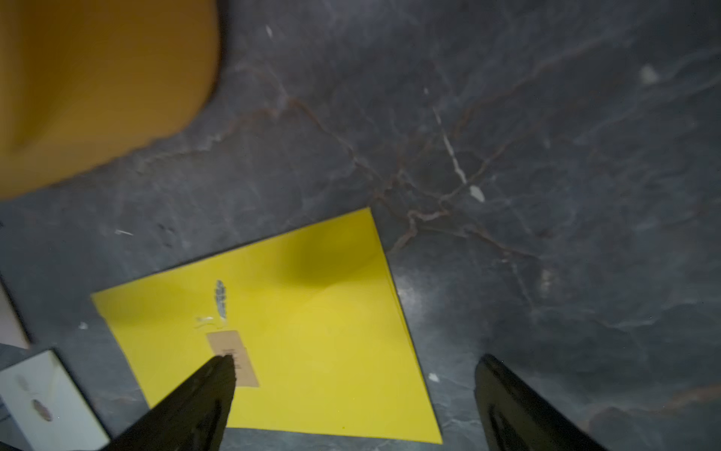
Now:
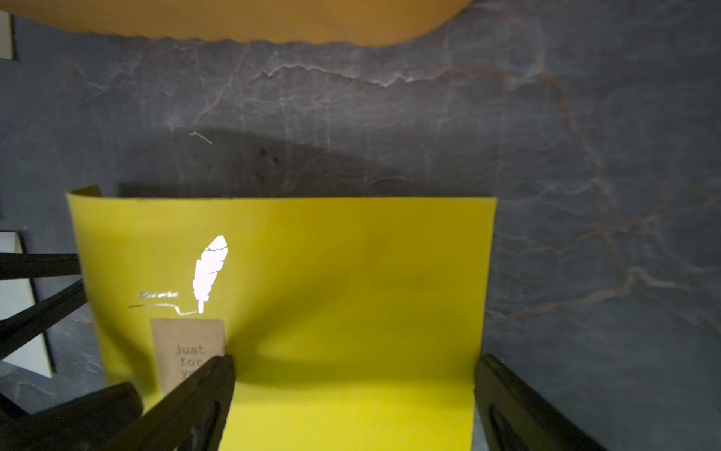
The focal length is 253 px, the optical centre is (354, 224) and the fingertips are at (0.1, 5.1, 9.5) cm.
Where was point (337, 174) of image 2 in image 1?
[210, 223]
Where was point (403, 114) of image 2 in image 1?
[226, 164]
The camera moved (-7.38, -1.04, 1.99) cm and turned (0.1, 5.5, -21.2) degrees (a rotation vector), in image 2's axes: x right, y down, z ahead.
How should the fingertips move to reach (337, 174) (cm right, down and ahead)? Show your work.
In image 1: (210, 223)
Lens distortion: small
Corrected for the turn = (210, 223) rotated by (-0.1, -5.5, 21.2) degrees = (187, 164)
Parallax in x = 187 − 337 = -150 px
Pixels from centre = 187 − 354 = -167 px
Depth = (focal length × move right − pixels from centre × move ahead) ÷ parallax = (253 × (-7.38) − (-167) × 1.99) ÷ (-150) = (-1867.14 − (-332.33)) ÷ (-150) = -1534.81 ÷ (-150) = 10.2 cm
Right of the camera = (x − centre x) × depth ÷ focal length = (337 − 354) × 10.2 ÷ 253 = -0.7 cm
Down from the camera = (y − centre y) × depth ÷ focal length = (174 − 224) × 10.2 ÷ 253 = -2.0 cm
From the fingertips = (right, down, depth) − fingertips = (-0.7, -2.0, 10.2) − (0.1, 5.1, 9.5) = (-0.8, -7.1, 0.7) cm
Between the fingers? no
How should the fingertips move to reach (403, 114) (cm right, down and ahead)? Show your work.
In image 1: (226, 164)
Lens distortion: small
Corrected for the turn = (226, 164) rotated by (-0.1, -5.5, 21.2) degrees = (227, 113)
Parallax in x = 227 − 403 = -176 px
Pixels from centre = 227 − 354 = -127 px
Depth = (focal length × move right − pixels from centre × move ahead) ÷ parallax = (253 × (-7.38) − (-127) × 1.99) ÷ (-176) = (-1867.14 − (-252.73)) ÷ (-176) = -1614.41 ÷ (-176) = 9.2 cm
Right of the camera ≈ 1.8 cm
Down from the camera ≈ -3.7 cm
From the fingertips = (right, down, depth) − fingertips = (1.8, -3.7, 9.2) − (0.1, 5.1, 9.5) = (1.7, -8.8, -0.3) cm
Between the fingers? no
